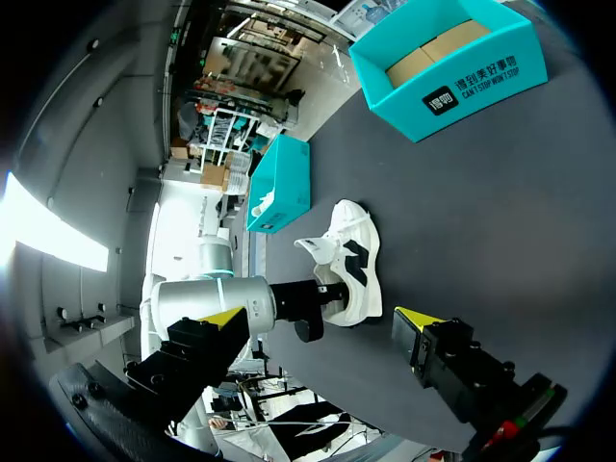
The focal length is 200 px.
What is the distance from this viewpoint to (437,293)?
30.2 centimetres

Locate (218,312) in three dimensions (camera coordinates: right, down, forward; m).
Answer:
(-0.141, 0.104, 0.239)

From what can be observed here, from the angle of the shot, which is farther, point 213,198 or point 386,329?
point 213,198

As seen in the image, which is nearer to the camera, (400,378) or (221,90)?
(400,378)

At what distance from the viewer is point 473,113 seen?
0.242 meters

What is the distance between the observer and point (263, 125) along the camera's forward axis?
10.086 feet

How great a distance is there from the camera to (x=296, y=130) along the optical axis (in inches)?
116.97

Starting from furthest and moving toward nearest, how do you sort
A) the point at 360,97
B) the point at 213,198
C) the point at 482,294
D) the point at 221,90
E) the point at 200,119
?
the point at 213,198, the point at 200,119, the point at 221,90, the point at 360,97, the point at 482,294

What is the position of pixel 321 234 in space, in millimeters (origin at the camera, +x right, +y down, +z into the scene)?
(2, -8, 627)

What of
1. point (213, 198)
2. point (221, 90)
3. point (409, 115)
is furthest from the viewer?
point (213, 198)

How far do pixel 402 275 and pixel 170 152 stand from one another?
5.766 m

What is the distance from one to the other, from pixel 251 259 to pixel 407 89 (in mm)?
1339

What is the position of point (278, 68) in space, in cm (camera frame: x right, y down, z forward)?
(-104.9, -413.1, 360.8)

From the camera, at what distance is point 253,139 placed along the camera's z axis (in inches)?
140.32

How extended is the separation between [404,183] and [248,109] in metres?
3.338

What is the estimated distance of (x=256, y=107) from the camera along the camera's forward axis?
2.722m

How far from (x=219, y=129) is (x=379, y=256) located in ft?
12.606

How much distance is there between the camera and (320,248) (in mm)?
386

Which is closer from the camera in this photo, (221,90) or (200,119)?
(221,90)

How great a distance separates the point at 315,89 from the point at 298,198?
300.6 centimetres

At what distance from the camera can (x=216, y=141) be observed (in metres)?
3.329

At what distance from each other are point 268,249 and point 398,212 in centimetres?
78.8

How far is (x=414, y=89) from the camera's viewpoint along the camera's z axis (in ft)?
0.746
